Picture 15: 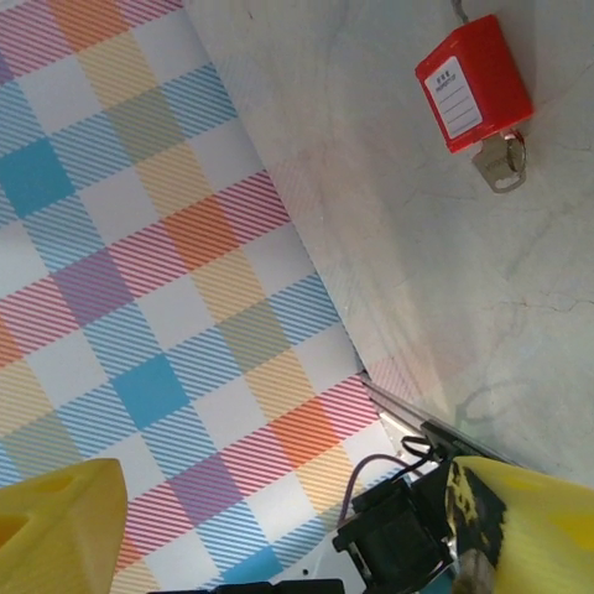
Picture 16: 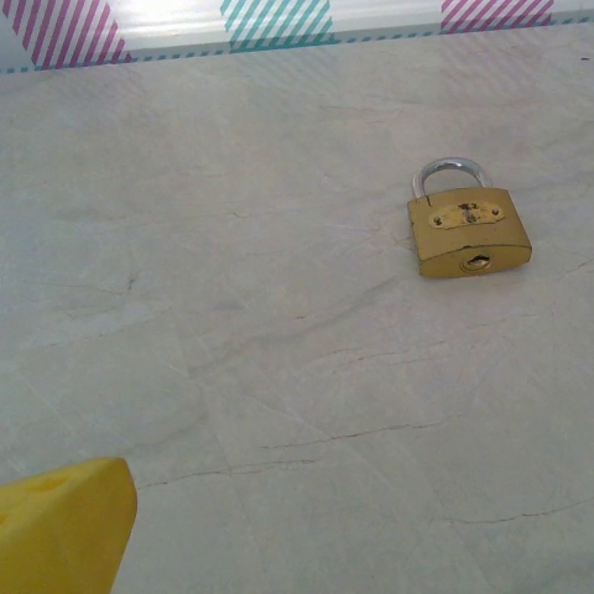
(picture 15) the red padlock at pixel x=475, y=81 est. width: 3.9 cm.
